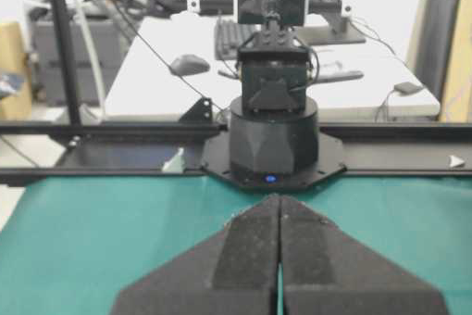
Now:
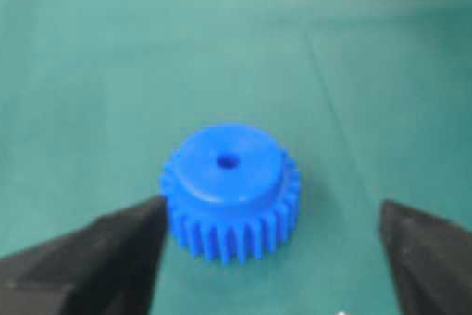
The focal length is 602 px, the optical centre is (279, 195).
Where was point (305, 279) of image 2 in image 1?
out of view
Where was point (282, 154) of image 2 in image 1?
out of view
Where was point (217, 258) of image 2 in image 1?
out of view
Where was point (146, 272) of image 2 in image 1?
on the gripper
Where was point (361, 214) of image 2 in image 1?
out of view
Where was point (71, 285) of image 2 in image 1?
on the gripper
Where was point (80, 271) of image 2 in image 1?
on the gripper
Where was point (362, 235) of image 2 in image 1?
out of view
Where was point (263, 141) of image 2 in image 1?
out of view
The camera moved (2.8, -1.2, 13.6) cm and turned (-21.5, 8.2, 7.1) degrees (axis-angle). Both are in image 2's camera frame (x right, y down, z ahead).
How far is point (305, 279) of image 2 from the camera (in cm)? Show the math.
Match in image 1: out of view, so can't triangulate
Depth ~ 32.8 cm
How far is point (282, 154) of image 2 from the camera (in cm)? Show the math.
Match in image 1: out of view, so can't triangulate
Depth ~ 34.9 cm
